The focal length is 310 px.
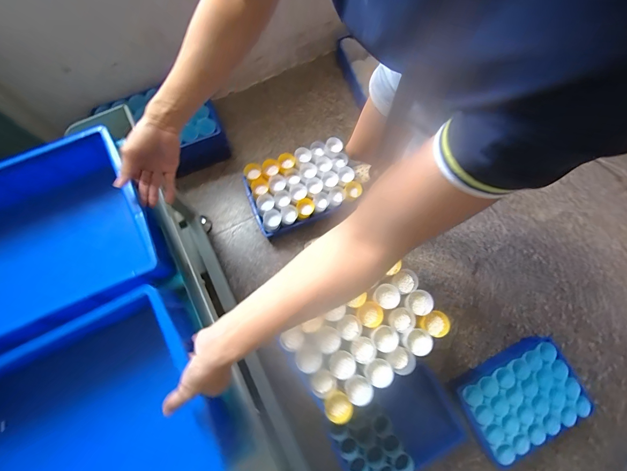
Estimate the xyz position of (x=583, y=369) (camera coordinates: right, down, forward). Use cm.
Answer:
(96.6, 48.0, 109.4)

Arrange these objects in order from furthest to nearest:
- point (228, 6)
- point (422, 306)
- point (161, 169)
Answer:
1. point (422, 306)
2. point (161, 169)
3. point (228, 6)

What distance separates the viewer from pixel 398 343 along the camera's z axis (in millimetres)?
753

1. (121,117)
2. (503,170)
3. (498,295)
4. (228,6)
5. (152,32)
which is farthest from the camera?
(498,295)

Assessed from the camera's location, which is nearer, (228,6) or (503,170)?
(503,170)

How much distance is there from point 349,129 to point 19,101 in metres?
1.099

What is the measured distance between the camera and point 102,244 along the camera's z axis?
58.3 centimetres

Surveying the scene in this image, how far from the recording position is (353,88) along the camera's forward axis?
4.421ft

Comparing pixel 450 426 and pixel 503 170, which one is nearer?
pixel 503 170

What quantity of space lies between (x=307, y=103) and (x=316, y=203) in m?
0.509

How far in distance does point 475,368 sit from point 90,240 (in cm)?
121.5

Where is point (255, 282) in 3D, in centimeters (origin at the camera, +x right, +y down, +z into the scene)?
(-21.8, 17.8, 116.0)

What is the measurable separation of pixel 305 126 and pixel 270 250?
0.547 metres

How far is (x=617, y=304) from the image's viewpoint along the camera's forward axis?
3.803 feet

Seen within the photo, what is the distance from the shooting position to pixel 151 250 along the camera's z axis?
482 millimetres

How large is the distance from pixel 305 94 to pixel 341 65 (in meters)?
0.220

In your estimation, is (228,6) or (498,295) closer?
(228,6)

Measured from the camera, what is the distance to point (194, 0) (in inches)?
41.62

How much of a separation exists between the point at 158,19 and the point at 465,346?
5.122ft

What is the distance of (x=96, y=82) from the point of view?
1021 millimetres

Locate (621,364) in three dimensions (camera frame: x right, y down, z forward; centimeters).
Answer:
(108.9, 45.5, 108.0)

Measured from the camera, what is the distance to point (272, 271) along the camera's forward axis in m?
1.179

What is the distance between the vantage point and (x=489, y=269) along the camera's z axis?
1.191 metres
